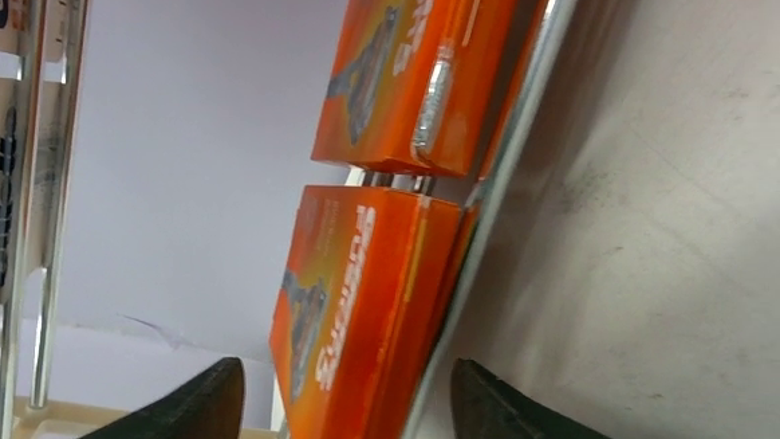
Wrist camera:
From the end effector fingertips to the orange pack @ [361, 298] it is 20 millimeters.
